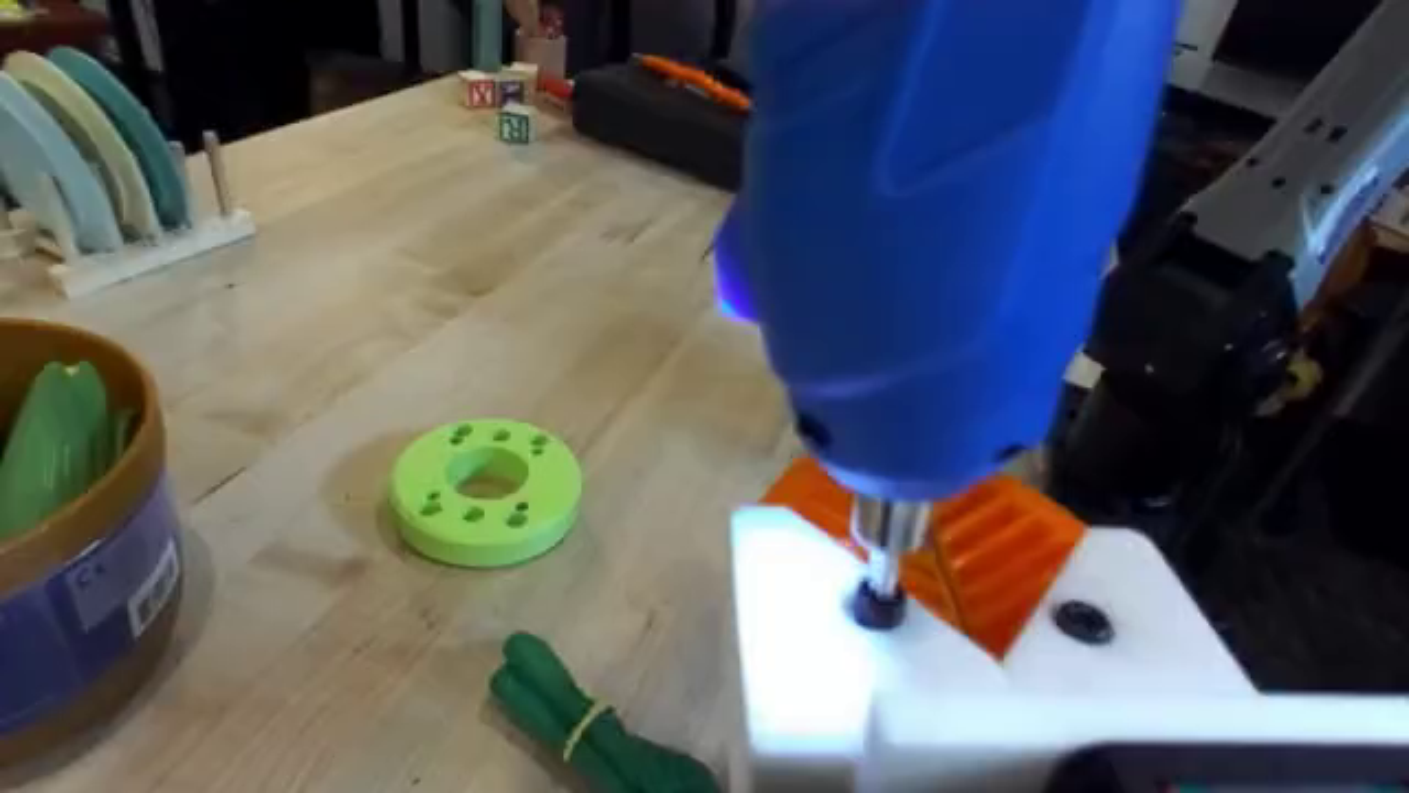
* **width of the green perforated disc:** 86 mm
